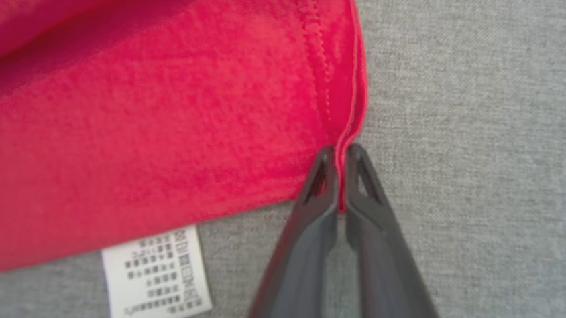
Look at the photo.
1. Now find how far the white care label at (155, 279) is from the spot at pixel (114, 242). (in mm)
Best guess: 15 mm.
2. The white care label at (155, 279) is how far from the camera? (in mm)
98 mm.
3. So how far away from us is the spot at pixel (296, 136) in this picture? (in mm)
It's roughly 95 mm from the lens.
